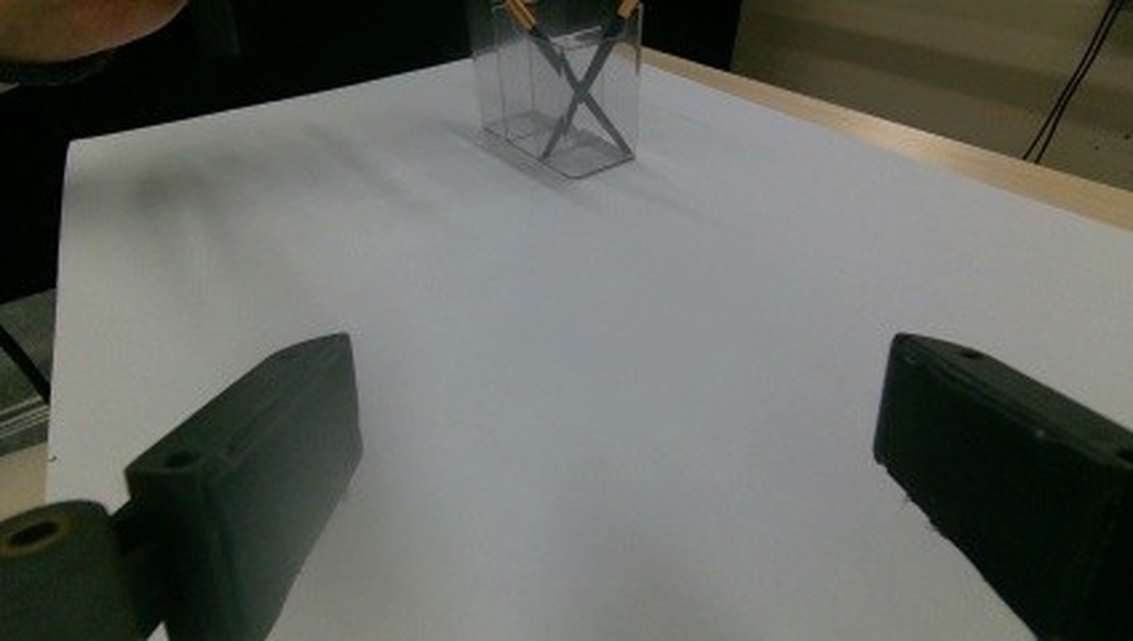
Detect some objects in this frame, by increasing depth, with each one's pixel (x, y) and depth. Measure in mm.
- black and orange stick: [615, 28], 350 mm
- clear plastic container: [559, 86], 356 mm

